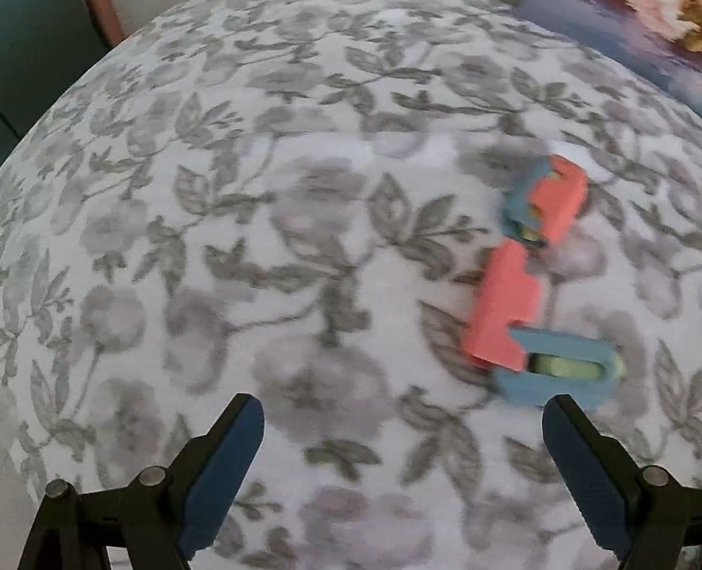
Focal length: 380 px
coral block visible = 1
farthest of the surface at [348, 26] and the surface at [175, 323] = the surface at [348, 26]
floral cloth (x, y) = [255, 267]
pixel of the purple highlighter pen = no purple highlighter pen in view
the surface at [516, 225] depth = 21.8 centimetres
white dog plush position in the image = not visible
